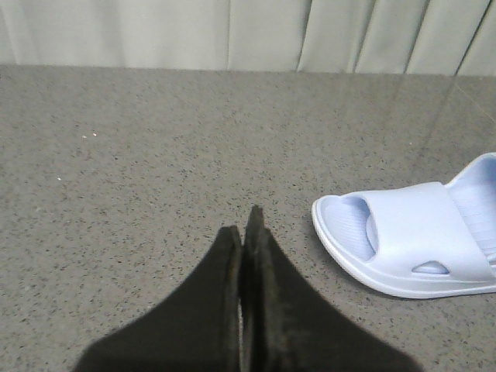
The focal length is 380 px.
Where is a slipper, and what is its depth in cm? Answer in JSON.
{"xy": [419, 240], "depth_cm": 31.5}
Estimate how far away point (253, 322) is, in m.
0.094
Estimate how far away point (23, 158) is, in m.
0.422
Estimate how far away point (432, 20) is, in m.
0.609
